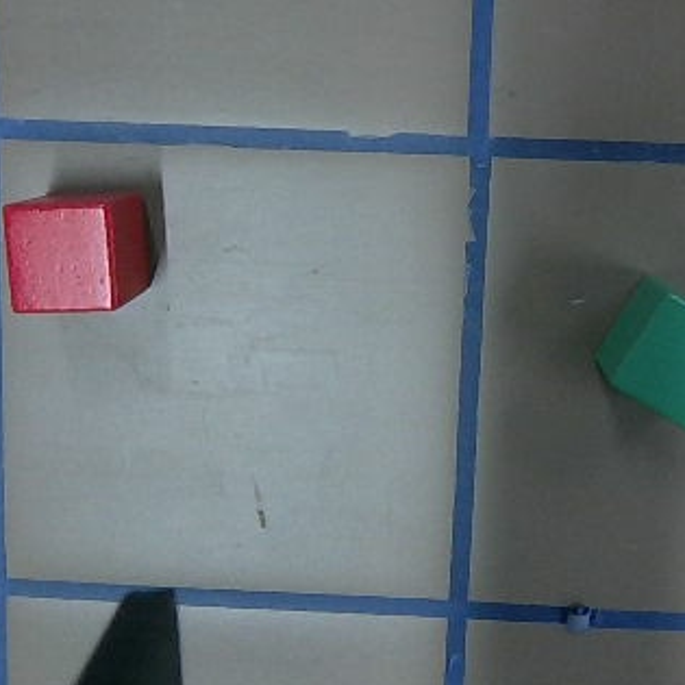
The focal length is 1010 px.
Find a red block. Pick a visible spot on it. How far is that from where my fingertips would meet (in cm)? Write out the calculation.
Where the fingertips would meet: pixel (477, 605), depth ≈ 16.0 cm
Red block: pixel (77, 246), depth ≈ 44.1 cm
Forward = object depth - fingertip depth = 44.1 - 16.0 = 28.1 cm
Right of the fingertips ≈ -15.5 cm
Down from the fingertips ≈ -5.5 cm
Straight-line distance = sqrt(forward^2 + right^2 + down^2) = sqrt(28.1^2 + (-15.5)^2 + (-5.5)^2) = 32.6 cm
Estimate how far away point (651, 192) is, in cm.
48.4
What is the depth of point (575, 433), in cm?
50.4
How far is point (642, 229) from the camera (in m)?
0.487
